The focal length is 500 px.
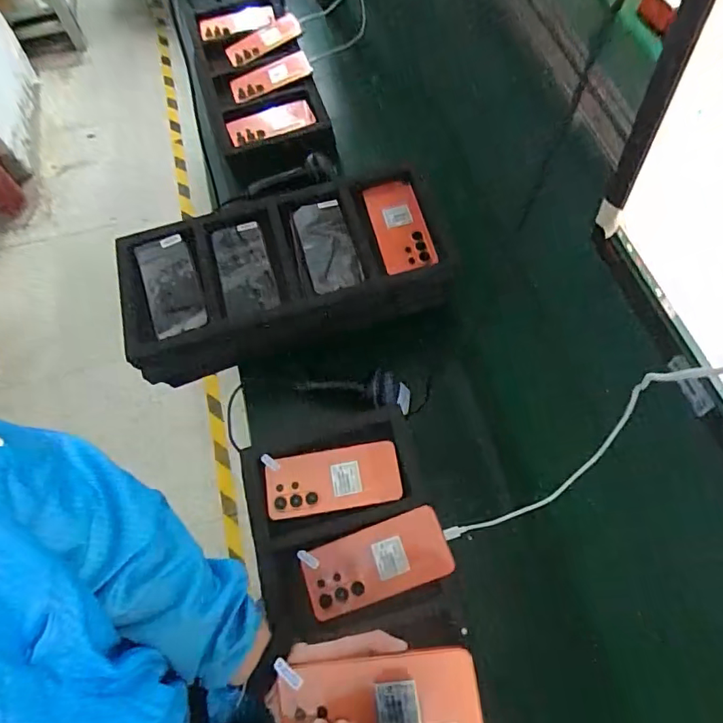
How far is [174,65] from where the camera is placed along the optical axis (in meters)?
2.192

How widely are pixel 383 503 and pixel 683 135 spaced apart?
1.580ft

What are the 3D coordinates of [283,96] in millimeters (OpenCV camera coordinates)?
(-160, -543, 1024)

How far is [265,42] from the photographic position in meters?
1.096

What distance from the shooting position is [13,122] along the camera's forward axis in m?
1.939

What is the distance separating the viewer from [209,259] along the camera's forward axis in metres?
0.750

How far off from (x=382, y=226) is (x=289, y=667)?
585 millimetres

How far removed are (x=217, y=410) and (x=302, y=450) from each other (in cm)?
95.4

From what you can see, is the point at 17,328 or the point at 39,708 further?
the point at 17,328

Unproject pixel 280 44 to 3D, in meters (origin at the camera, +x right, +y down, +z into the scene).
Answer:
(-0.175, -0.687, 1.086)

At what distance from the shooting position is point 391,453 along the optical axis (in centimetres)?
64.4

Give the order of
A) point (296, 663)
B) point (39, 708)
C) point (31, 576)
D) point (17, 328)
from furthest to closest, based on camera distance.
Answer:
point (17, 328) > point (296, 663) > point (31, 576) > point (39, 708)

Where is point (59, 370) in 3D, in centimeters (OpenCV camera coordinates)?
(-96.4, 2.8, 159.5)

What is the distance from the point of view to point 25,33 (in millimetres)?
2044

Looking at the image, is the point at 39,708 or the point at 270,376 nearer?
the point at 39,708

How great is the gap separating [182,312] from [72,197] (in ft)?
4.985

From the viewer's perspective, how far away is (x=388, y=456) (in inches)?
25.32

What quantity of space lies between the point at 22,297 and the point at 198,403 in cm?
67.0

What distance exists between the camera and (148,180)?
1.940 metres

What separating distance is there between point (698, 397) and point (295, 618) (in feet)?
1.547

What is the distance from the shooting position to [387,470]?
0.635 meters

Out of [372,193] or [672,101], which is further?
[372,193]

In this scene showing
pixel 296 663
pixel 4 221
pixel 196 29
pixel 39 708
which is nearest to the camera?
pixel 39 708
